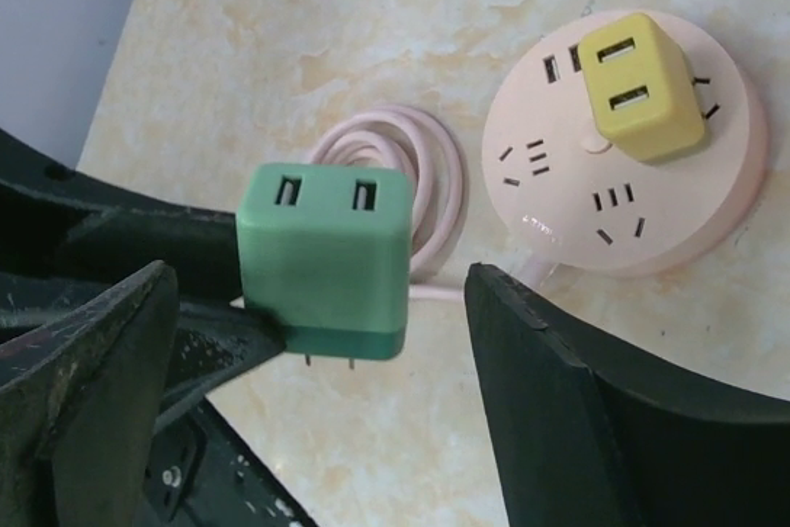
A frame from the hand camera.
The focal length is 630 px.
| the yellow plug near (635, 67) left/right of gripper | right |
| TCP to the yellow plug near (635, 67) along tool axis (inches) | 3.2 |
